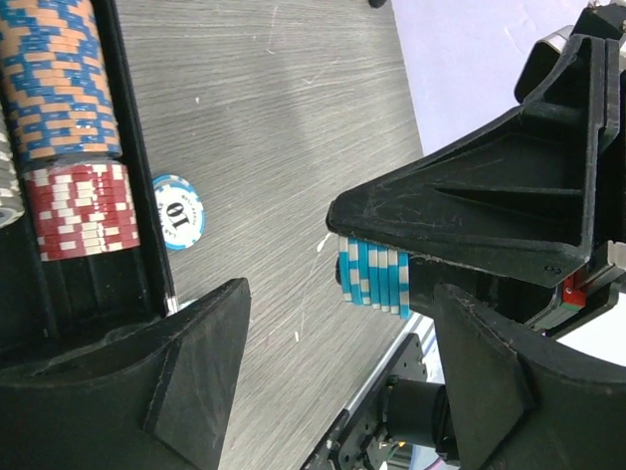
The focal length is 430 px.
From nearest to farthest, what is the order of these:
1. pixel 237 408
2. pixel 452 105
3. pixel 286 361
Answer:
1. pixel 237 408
2. pixel 286 361
3. pixel 452 105

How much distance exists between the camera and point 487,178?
146 millimetres

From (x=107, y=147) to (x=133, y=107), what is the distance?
0.116 ft

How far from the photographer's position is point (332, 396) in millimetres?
392

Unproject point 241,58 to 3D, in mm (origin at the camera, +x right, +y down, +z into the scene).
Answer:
(-53, -133, 330)

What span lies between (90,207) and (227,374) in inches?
4.10

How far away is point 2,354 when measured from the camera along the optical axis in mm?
182

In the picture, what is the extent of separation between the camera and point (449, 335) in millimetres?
124

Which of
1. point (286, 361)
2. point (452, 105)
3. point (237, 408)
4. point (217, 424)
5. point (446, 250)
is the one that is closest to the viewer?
point (217, 424)

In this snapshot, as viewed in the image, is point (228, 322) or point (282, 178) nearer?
point (228, 322)

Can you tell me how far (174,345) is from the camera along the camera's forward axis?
3.59 inches

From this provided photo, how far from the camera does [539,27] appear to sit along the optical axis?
0.491 meters

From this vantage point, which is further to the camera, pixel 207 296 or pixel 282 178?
pixel 282 178

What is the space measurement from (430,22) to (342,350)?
0.435 metres

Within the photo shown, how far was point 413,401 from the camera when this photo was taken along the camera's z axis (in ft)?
1.382

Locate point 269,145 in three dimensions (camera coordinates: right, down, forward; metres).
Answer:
(-0.034, -0.071, 0.347)

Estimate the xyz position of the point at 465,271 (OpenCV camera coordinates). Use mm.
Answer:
(66, 16, 181)

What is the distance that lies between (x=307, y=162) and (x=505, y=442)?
32.5 centimetres

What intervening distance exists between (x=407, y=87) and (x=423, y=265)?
45.7cm

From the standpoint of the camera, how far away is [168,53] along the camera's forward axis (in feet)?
0.912

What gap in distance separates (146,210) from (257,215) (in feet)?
0.389

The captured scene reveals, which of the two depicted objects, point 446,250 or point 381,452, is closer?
point 446,250

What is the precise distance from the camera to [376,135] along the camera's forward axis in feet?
1.632
